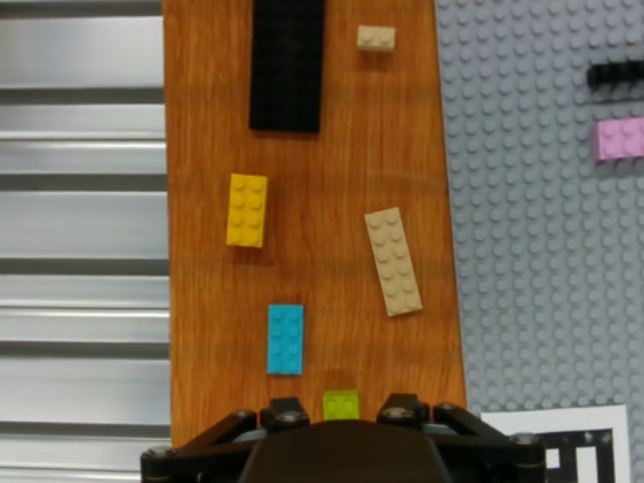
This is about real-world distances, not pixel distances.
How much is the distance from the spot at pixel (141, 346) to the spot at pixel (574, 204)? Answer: Roughly 21.3 cm.
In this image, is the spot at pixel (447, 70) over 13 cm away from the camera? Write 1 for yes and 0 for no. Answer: 1
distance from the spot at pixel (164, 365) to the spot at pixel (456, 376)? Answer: Roughly 14.0 cm.
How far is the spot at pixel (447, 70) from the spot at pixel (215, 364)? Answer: Roughly 17.3 cm.
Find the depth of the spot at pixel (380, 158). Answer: Roughly 27.8 cm.
